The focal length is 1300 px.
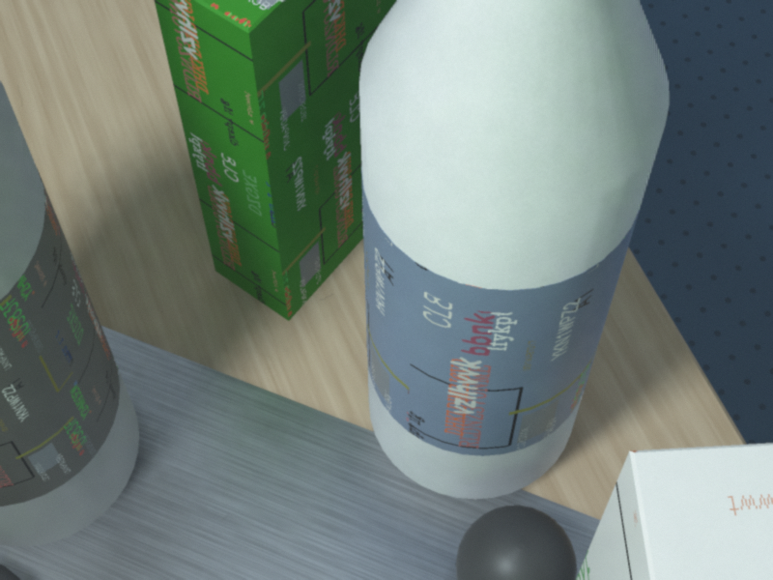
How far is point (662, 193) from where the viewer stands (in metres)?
1.251

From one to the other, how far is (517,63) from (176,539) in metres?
0.245

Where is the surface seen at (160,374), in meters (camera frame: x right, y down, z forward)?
(-0.084, 0.032, 0.487)

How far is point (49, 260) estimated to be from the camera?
34.9cm

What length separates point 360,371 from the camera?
491 millimetres

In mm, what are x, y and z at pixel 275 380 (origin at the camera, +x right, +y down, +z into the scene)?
(-42, 34, 489)

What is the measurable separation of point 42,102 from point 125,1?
0.210 feet

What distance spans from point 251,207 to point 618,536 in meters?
0.202

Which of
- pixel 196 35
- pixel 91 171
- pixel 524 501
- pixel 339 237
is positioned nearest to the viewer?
pixel 196 35

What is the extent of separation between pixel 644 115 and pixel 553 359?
0.095 metres

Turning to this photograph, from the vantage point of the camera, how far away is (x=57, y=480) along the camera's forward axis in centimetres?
41.9

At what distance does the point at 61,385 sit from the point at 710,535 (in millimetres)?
203

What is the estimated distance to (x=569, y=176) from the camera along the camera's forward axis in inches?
11.69

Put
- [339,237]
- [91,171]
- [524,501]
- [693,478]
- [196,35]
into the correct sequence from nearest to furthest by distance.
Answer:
1. [693,478]
2. [196,35]
3. [524,501]
4. [339,237]
5. [91,171]

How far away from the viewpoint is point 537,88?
28.2 cm

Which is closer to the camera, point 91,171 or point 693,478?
point 693,478

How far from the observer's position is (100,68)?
0.563 meters

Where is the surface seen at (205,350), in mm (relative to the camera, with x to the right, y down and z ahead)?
(-69, 23, 495)

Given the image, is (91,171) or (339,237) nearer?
(339,237)

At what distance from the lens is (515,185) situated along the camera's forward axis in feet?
0.973

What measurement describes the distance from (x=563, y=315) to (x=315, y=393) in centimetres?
15.7

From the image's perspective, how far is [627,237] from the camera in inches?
13.56

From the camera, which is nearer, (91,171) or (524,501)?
(524,501)
